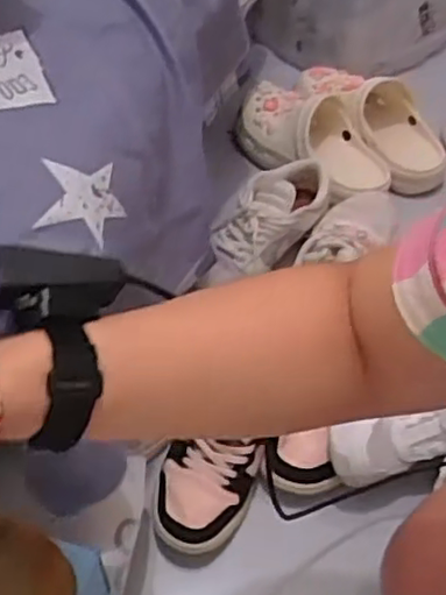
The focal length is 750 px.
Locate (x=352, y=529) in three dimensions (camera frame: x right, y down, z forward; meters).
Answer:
(0.139, 0.254, 0.830)

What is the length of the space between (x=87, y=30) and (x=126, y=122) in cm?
8.5

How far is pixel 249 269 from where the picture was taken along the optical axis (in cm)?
95.3

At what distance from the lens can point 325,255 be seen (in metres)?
0.926

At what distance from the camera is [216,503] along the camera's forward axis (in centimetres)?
77.0

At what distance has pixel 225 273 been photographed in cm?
94.5

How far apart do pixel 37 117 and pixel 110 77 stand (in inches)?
4.19

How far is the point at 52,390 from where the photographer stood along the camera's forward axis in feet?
1.188

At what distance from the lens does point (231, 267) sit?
3.125ft

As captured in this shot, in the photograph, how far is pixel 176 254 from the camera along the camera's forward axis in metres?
0.746

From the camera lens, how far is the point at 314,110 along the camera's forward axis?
1105mm

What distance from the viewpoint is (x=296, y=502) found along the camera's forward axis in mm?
800

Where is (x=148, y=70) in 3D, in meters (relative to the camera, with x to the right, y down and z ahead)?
(-0.070, -0.209, 0.688)

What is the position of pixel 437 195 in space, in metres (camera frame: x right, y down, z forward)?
(0.302, -0.146, 1.097)

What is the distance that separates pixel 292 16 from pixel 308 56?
0.225 feet
